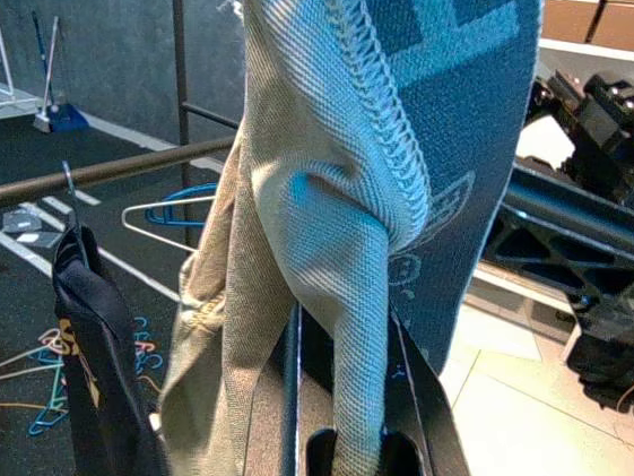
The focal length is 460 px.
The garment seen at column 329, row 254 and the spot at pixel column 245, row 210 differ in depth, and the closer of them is the garment seen at column 329, row 254.
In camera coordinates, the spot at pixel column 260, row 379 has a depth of 7.0 centimeters.
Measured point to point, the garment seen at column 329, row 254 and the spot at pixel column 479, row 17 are 4.7 centimeters apart.
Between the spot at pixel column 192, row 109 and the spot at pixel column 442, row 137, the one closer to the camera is the spot at pixel column 442, row 137.
